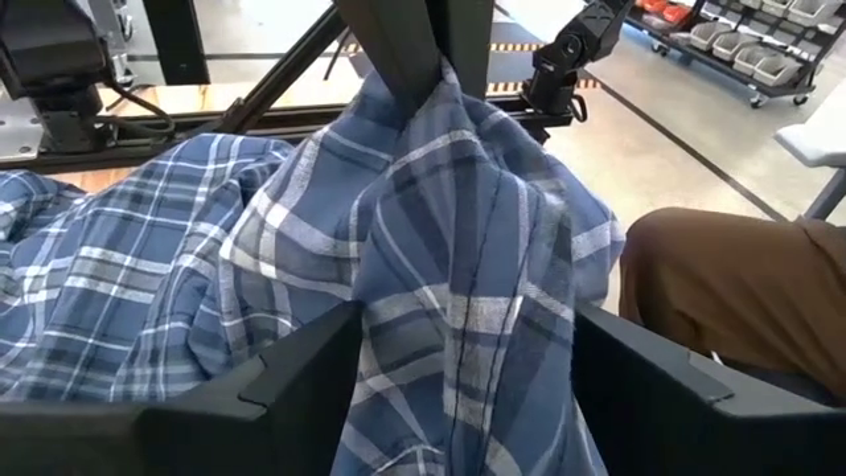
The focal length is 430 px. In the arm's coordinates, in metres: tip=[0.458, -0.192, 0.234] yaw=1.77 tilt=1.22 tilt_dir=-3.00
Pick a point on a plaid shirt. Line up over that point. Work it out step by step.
Plaid shirt: pixel (450, 265)
Spot straight below the gripper: (465, 317)
Gap right in the image ≈ -0.008 m
Gap up in the image ≈ -0.005 m, ignoring height (the point only appears above the landing spot because of the viewpoint)
Image right, in the arm's axes = (cos(yaw), sin(yaw)) = (cos(1.77), sin(1.77)) = (-0.198, 0.980)
Image up, in the arm's axes = (-sin(yaw), cos(yaw)) = (-0.980, -0.198)
Move = gap right × image right + gap up × image up = -0.008 × (-0.198, 0.980) + (-0.005) × (-0.980, -0.198) = (0.006, -0.007) m
New position = tip + move = (0.458, -0.192) + (0.006, -0.007) = (0.464, -0.199) m
Distance to move = √(0.006² + (-0.007)²) = 0.009 m
Already lined up (within 0.02 m)? 0.009 < 0.02, so yes
